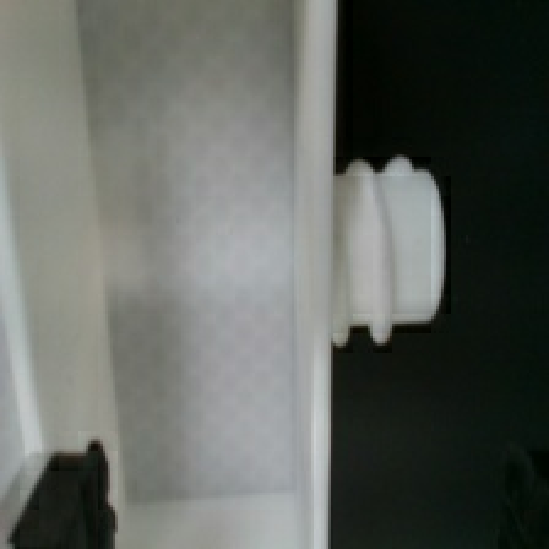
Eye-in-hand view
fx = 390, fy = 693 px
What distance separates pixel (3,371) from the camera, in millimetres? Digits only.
123
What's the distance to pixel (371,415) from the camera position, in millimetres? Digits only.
134
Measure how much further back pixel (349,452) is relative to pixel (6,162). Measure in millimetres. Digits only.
61
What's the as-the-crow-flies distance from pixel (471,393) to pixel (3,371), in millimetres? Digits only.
155
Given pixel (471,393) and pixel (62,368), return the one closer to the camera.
pixel (62,368)
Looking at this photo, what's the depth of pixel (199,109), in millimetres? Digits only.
111
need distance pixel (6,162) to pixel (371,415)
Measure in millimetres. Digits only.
111
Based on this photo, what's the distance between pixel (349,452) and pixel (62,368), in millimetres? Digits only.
90
